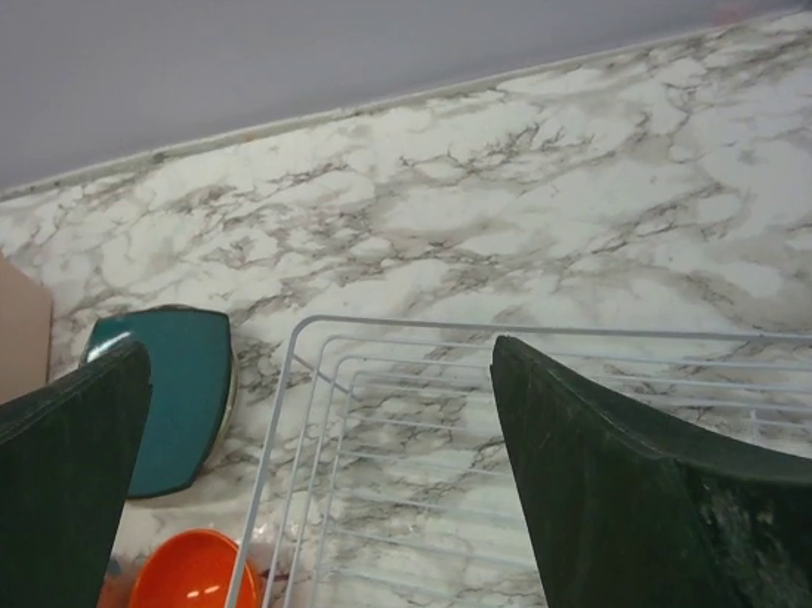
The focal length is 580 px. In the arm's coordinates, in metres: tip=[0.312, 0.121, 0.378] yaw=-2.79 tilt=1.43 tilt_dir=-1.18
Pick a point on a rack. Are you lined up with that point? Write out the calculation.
Rack: at (386, 491)
Spot straight below the gripper: (494, 538)
Gap right in the picture ≈ -0.083 m
Gap up in the picture ≈ 0.041 m
Picture right, in the arm's axes = (cos(yaw), sin(yaw)) = (cos(-2.79), sin(-2.79)) = (-0.939, -0.344)
Picture up, in the arm's axes = (-sin(yaw), cos(yaw)) = (0.344, -0.939)
Move = gap right × picture right + gap up × picture up = -0.083 × (-0.939, -0.344) + 0.041 × (0.344, -0.939) = (0.092, -0.010) m
Goal = tip + move = (0.312, 0.121) + (0.092, -0.010) = (0.404, 0.111) m
Length of the move = √(0.092² + (-0.010)²) = 0.093 m
Lined up (within 0.02 m)? 0.093 ≥ 0.02, so no
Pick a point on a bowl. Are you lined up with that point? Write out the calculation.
Bowl: at (182, 585)
Spot straight below the gripper: (494, 538)
Gap right in the picture ≈ -0.253 m
Gap up in the picture ≈ -0.024 m
Picture right, in the arm's axes = (cos(yaw), sin(yaw)) = (cos(-2.79), sin(-2.79)) = (-0.939, -0.344)
Picture up, in the arm's axes = (-sin(yaw), cos(yaw)) = (0.344, -0.939)
Move = gap right × picture right + gap up × picture up = -0.253 × (-0.939, -0.344) + (-0.024) × (0.344, -0.939) = (0.229, 0.110) m
Goal = tip + move = (0.312, 0.121) + (0.229, 0.110) = (0.541, 0.231) m
Length of the move = √(0.229² + 0.110²) = 0.254 m
Lined up (within 0.02 m)? 0.254 ≥ 0.02, so no
